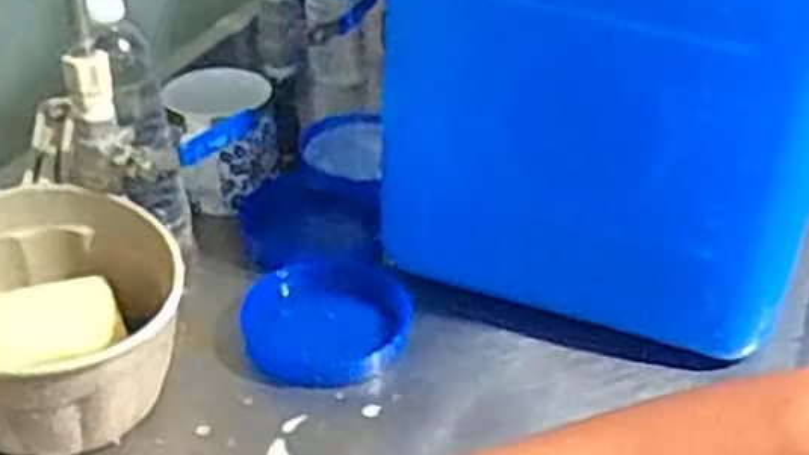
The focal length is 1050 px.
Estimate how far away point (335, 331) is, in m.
0.801
